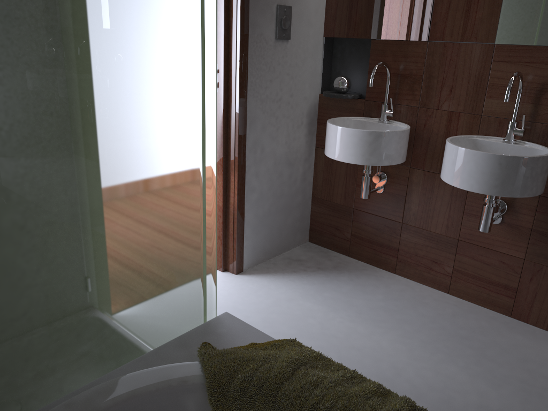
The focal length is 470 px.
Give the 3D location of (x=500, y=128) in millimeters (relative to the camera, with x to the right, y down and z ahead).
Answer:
(1041, -353, 2184)

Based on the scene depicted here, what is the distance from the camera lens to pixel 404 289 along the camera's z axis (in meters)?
2.57

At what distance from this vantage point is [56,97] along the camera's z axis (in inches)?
36.6

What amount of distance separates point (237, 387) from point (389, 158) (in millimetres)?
1486

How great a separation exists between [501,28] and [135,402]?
2.06 meters

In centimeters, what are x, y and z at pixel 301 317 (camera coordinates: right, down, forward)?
(13, 53, 227)

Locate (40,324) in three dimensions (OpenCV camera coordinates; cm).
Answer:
(-50, 26, 103)

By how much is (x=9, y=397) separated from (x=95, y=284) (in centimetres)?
29

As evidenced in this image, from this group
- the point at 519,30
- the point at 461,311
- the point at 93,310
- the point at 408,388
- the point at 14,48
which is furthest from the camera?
the point at 461,311

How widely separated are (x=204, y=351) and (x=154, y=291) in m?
0.21

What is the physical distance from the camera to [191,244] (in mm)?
1302

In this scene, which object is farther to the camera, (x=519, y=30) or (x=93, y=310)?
(x=519, y=30)

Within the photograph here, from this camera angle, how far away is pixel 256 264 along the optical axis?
9.06ft

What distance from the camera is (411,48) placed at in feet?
7.80

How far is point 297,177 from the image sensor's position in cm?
285

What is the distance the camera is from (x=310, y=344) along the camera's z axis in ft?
6.79

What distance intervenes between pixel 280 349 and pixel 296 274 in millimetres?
1438

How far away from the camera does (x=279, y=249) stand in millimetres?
2896

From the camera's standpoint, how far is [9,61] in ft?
2.80

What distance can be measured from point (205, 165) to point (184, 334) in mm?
484

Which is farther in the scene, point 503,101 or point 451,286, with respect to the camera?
point 451,286

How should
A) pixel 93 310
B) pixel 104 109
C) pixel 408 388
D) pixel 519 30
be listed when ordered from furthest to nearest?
pixel 519 30, pixel 408 388, pixel 93 310, pixel 104 109

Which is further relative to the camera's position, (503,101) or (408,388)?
(503,101)
